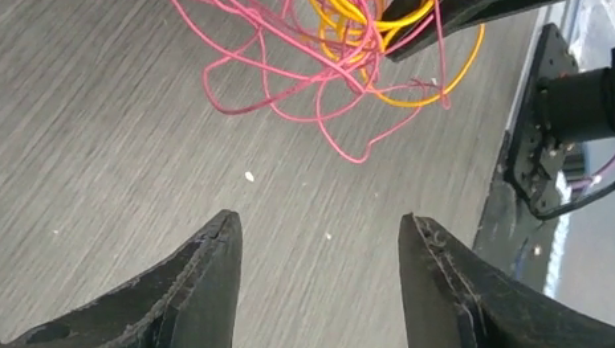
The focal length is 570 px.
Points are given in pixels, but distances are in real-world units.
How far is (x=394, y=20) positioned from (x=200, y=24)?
12.1 centimetres

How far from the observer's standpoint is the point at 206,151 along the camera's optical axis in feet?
0.908

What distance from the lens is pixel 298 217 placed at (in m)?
0.312

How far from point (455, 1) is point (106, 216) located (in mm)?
161

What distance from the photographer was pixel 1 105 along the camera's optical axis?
218mm

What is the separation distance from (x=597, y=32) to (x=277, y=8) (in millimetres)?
502

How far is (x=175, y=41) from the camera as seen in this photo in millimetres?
272

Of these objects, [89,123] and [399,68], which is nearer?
[89,123]

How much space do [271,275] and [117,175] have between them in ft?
0.307

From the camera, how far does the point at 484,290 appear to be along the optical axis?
91mm

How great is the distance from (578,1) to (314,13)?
1.440ft

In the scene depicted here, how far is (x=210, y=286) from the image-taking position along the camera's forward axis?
0.107 m

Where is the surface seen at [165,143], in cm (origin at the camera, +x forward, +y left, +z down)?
(26.3, 6.4, -1.4)

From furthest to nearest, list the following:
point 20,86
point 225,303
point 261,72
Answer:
1. point 261,72
2. point 20,86
3. point 225,303

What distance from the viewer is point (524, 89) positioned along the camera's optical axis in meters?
0.514

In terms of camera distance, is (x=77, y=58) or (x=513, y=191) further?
(x=513, y=191)

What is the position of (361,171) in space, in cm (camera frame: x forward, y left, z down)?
(34.9, -3.3, -0.2)

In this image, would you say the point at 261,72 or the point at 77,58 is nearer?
the point at 77,58

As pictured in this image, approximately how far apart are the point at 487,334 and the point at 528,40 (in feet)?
1.707

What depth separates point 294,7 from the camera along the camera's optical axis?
1.074ft

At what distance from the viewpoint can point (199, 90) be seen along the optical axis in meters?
0.278

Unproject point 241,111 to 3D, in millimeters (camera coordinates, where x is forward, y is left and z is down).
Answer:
(294, 33, -32)

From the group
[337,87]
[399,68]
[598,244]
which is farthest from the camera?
[598,244]
